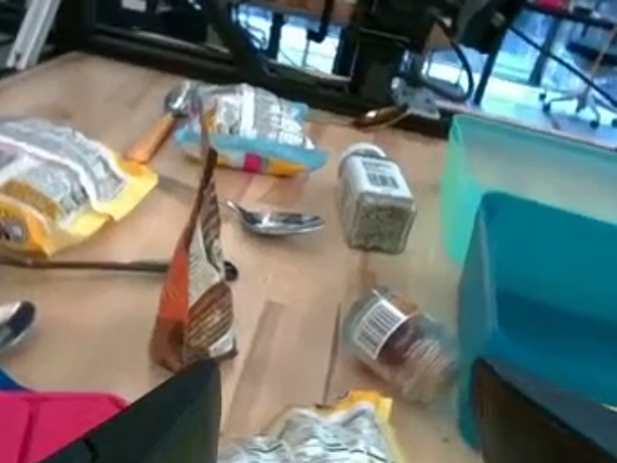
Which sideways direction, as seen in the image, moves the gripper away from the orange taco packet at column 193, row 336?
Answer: Right.
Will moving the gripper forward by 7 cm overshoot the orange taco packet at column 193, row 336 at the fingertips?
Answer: No.
